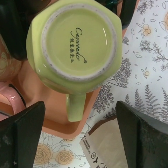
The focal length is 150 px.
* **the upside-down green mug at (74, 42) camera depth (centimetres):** 9.4
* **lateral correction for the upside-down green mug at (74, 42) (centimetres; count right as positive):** -0.3
